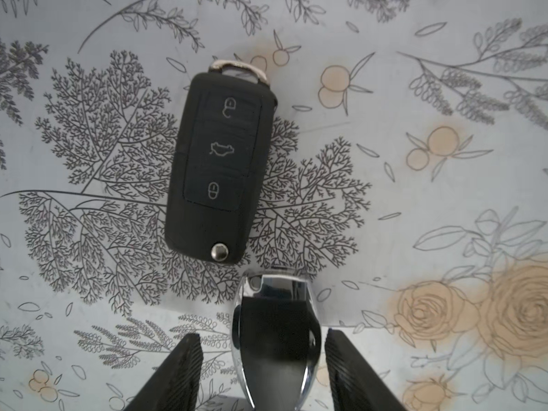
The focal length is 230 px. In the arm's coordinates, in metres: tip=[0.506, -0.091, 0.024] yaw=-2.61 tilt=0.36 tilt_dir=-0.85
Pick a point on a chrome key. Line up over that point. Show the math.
Chrome key: pixel (278, 324)
Where the gripper would land: (260, 341)
Error right in the image ~ 0.008 m
Error up in the image ~ 0.013 m
Image right, in the arm's axes = (cos(yaw), sin(yaw)) = (cos(-2.61), sin(-2.61)) = (-0.862, -0.507)
Image up, in the arm's axes = (-sin(yaw), cos(yaw)) = (0.507, -0.862)
Move = error right * image right + error up * image up = 0.008 * (-0.862, -0.507) + 0.013 * (0.507, -0.862) = (0.000, -0.015) m
Target = tip + move = (0.506, -0.091) + (0.000, -0.015) = (0.506, -0.106) m
Distance to move = sqrt(0.000**2 + (-0.015)**2) = 0.015 m
Already lined up (within 0.02 m)? 0.015 < 0.02, so yes
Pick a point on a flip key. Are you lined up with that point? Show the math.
Flip key: pixel (218, 165)
Where the gripper would land: (260, 341)
Error right in the image ~ -0.013 m
Error up in the image ~ 0.065 m
Image right, in the arm's axes = (cos(yaw), sin(yaw)) = (cos(-2.61), sin(-2.61)) = (-0.862, -0.507)
Image up, in the arm's axes = (-sin(yaw), cos(yaw)) = (0.507, -0.862)
Move = error right * image right + error up * image up = -0.013 * (-0.862, -0.507) + 0.065 * (0.507, -0.862) = (0.044, -0.049) m
Target = tip + move = (0.506, -0.091) + (0.044, -0.049) = (0.550, -0.140) m
Distance to move = sqrt(0.044**2 + (-0.049)**2) = 0.066 m
Lined up (within 0.02 m)? 0.066 >= 0.02, so no
